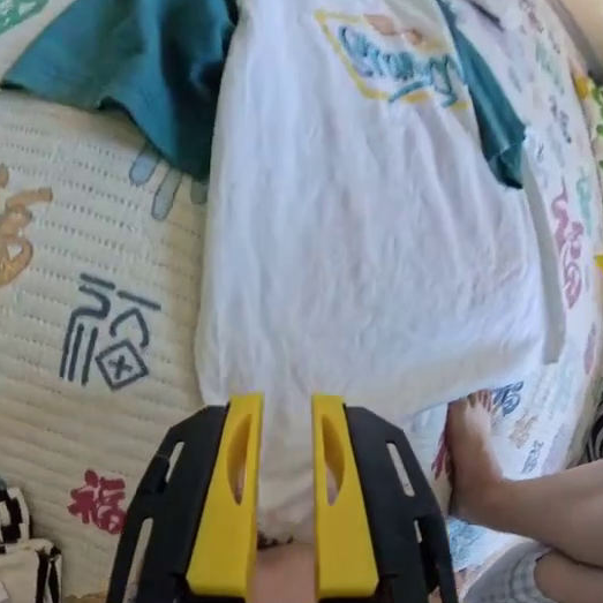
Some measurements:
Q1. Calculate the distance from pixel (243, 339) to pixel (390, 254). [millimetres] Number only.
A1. 129

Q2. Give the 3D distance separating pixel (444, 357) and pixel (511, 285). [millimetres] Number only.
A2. 139

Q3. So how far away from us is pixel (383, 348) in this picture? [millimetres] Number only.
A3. 240

